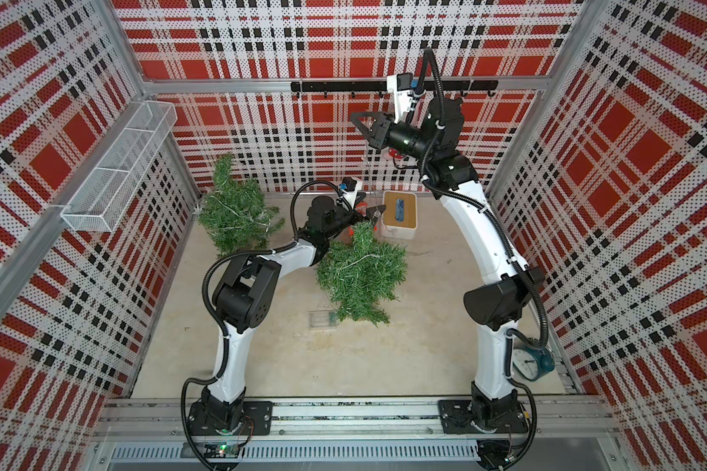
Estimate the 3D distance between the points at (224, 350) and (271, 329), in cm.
31.6
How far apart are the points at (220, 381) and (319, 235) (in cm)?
37.5
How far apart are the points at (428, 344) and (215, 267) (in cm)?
63.8
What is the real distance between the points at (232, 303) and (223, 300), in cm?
2.0
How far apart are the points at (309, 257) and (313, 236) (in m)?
0.081
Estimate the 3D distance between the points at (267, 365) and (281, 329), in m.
0.099
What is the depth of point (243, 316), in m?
0.550
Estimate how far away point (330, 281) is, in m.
0.704
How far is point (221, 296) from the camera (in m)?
0.568
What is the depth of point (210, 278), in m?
0.533
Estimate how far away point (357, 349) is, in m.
0.854
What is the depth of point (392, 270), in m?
0.703
